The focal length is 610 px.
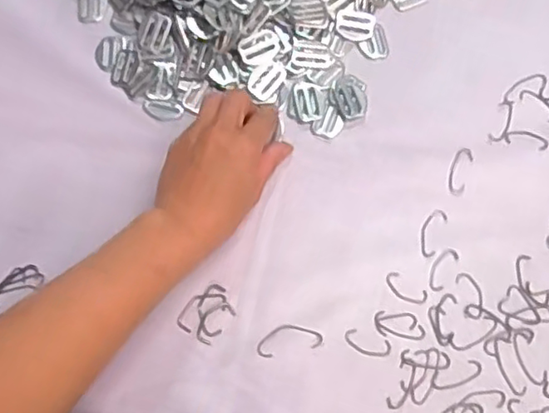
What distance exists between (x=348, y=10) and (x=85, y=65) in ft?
0.74

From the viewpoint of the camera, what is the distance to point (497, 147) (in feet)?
1.56

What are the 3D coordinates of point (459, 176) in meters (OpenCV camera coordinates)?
(0.143, -0.023, 0.468)

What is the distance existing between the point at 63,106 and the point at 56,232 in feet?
0.35

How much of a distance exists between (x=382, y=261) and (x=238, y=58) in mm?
200

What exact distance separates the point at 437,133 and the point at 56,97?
1.012 ft

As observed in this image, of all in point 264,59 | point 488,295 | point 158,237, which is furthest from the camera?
point 264,59

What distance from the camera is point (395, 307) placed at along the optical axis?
1.432ft

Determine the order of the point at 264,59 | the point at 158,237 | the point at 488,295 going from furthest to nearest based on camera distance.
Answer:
the point at 264,59
the point at 488,295
the point at 158,237

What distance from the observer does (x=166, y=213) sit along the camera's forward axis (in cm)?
39.5

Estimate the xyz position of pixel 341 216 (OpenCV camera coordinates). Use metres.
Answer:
(0.051, 0.008, 0.461)

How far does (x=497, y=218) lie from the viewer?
0.46m

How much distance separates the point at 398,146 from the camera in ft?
1.56

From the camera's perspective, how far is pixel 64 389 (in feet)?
1.06

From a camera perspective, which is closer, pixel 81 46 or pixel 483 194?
pixel 483 194

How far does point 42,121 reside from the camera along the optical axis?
0.49m

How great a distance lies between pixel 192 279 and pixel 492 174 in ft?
0.80

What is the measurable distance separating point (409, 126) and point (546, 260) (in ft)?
0.47

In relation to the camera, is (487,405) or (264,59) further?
(264,59)

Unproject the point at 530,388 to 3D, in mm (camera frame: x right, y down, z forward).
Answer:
(176, 125, 417)

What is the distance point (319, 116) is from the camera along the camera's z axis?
485 millimetres

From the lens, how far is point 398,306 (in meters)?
0.44

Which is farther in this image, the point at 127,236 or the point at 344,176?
the point at 344,176
